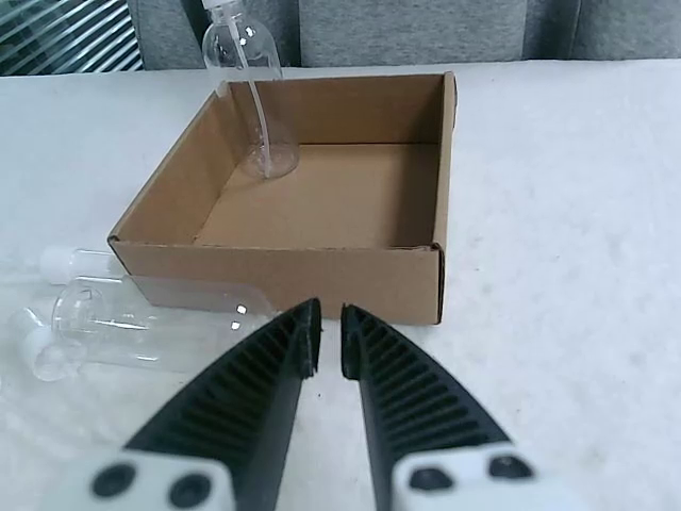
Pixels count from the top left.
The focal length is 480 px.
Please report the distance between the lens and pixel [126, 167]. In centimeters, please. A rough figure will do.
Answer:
Looks like 39 cm.
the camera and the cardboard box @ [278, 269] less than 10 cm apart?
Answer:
no
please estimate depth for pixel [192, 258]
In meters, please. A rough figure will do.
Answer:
That's 0.24 m.
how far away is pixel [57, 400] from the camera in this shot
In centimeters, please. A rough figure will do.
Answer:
The camera is 23 cm from pixel [57, 400].
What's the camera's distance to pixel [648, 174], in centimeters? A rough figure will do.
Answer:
About 34 cm from the camera.
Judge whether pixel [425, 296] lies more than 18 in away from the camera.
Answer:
no
